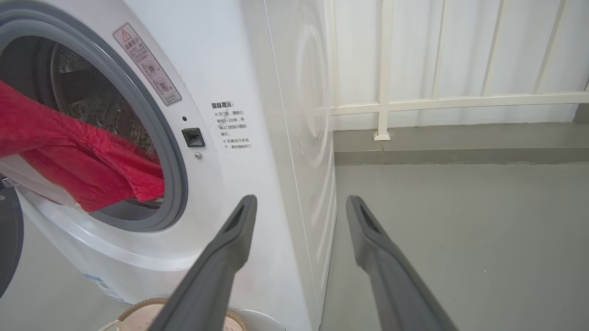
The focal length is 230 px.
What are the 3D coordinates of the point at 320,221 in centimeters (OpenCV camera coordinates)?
(5.8, 7.9, 48.6)

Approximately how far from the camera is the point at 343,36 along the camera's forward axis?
40.35 inches

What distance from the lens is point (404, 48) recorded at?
39.34 inches

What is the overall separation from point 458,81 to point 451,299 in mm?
966

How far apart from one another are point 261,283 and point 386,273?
33.6 centimetres

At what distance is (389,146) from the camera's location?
3.531ft

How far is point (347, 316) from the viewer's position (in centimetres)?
53.2

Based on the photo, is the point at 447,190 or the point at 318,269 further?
the point at 447,190

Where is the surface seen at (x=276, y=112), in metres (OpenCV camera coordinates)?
(-0.018, -0.076, 0.236)

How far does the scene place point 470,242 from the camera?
2.130ft

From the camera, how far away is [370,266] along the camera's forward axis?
0.264 ft

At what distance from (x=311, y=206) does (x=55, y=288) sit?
0.966 metres

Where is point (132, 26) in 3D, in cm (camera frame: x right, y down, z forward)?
(-15.4, -15.3, 20.9)

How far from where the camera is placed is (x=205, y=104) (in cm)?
21.6

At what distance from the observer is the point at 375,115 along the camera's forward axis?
1.182 metres

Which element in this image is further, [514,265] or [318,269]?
[514,265]

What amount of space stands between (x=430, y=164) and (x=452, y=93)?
0.358 m

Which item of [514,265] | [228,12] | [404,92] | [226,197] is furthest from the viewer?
[404,92]

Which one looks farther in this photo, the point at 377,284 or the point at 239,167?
the point at 239,167

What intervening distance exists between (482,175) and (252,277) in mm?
1013

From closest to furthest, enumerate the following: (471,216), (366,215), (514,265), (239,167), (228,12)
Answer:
(366,215), (228,12), (239,167), (514,265), (471,216)

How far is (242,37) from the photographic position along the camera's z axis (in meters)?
0.177

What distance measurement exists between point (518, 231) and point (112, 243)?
1076 millimetres
